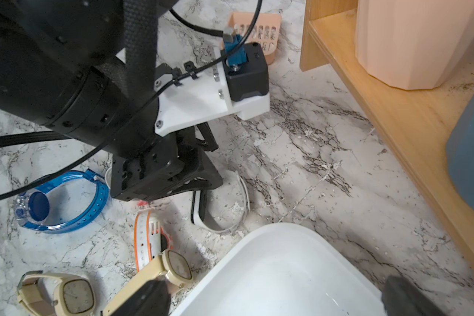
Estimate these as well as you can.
(1) Would a gripper starting at the right edge of the image have less or more risk of hitting the blue watch at (x=32, y=208) than one at the left edge?
Solution: less
(2) Pulling the cream watch at (x=66, y=312) toward the side edge of the photo it's closest to: right or left?
Solution: left
(3) Would turning the camera right swing it toward or away from the cream watch at (x=66, y=312)?
Solution: away from
